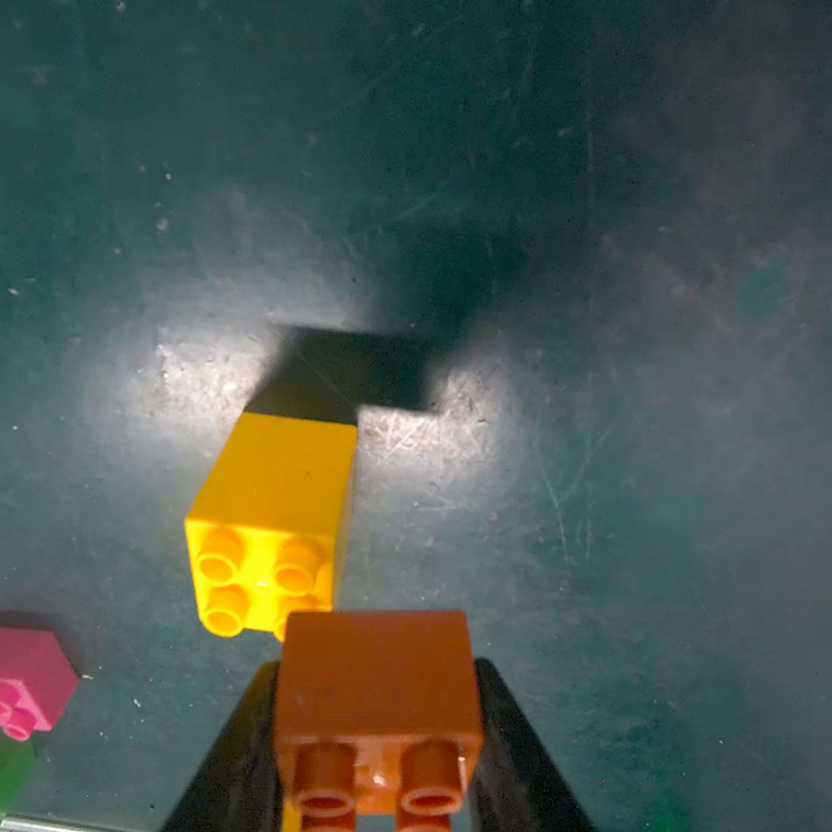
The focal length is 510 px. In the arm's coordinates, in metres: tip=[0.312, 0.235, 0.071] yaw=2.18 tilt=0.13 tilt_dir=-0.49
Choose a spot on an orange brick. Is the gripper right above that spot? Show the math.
Orange brick: pixel (378, 716)
Going straight down, the gripper lands at: (361, 695)
Error right in the image ≈ 0.004 m
Error up in the image ≈ 0.020 m (as if seen from straight overhead; perspective puts the point's pixel below the landing spot)
Image right, in the arm's axes = (cos(yaw), sin(yaw)) = (cos(2.18), sin(2.18)) = (-0.572, 0.820)
Image up, in the arm's axes = (-sin(yaw), cos(yaw)) = (-0.820, -0.572)
Move = error right · image right + error up · image up = 0.004 · (-0.572, 0.820) + 0.020 · (-0.820, -0.572) = (-0.019, -0.008) m
Goal = tip + move = (0.312, 0.235) + (-0.019, -0.008) = (0.293, 0.227) m
Length of the move = √((-0.019)² + (-0.008)²) = 0.021 m
Lined up (within 0.02 m)? 0.021 ≥ 0.02, so no
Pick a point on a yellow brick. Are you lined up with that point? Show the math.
Yellow brick: pixel (267, 522)
Going straight down, the gripper lands at: (361, 695)
Error right in the image ≈ -0.023 m
Error up in the image ≈ 0.017 m
Image right, in the arm's axes = (cos(yaw), sin(yaw)) = (cos(2.18), sin(2.18)) = (-0.572, 0.820)
Image up, in the arm's axes = (-sin(yaw), cos(yaw)) = (-0.820, -0.572)
Move = error right · image right + error up · image up = -0.023 · (-0.572, 0.820) + 0.017 · (-0.820, -0.572) = (-0.001, -0.029) m
Goal = tip + move = (0.312, 0.235) + (-0.001, -0.029) = (0.311, 0.206) m
Length of the move = √((-0.001)² + (-0.029)²) = 0.029 m
Lined up (within 0.02 m)? 0.029 ≥ 0.02, so no
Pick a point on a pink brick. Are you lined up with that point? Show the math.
Pink brick: pixel (9, 678)
Going straight down, the gripper lands at: (361, 695)
Error right in the image ≈ -0.134 m
Error up in the image ≈ -0.082 m (as if seen from straight overhead; perspective puts the point's pixel above the landing spot)
Image right, in the arm's axes = (cos(yaw), sin(yaw)) = (cos(2.18), sin(2.18)) = (-0.572, 0.820)
Image up, in the arm's axes = (-sin(yaw), cos(yaw)) = (-0.820, -0.572)
Move = error right · image right + error up · image up = -0.134 · (-0.572, 0.820) + (-0.082) · (-0.820, -0.572) = (0.144, -0.063) m
Goal = tip + move = (0.312, 0.235) + (0.144, -0.063) = (0.456, 0.172) m
Length of the move = √(0.144² + (-0.063)²) = 0.157 m
Lined up (within 0.02 m)? 0.157 ≥ 0.02, so no
